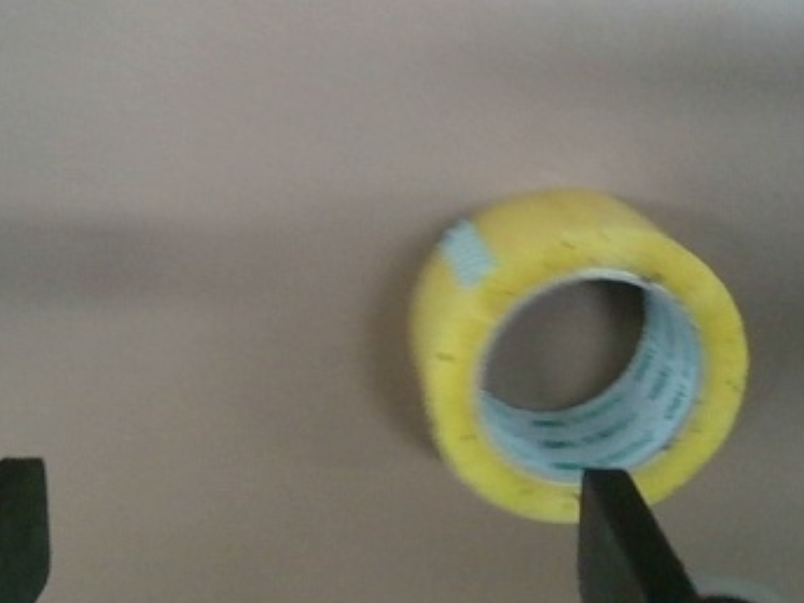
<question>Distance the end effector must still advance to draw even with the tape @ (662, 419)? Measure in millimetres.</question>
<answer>156</answer>
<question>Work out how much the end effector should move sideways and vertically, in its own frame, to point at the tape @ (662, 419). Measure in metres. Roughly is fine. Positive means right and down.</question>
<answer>(0.11, 0.04)</answer>
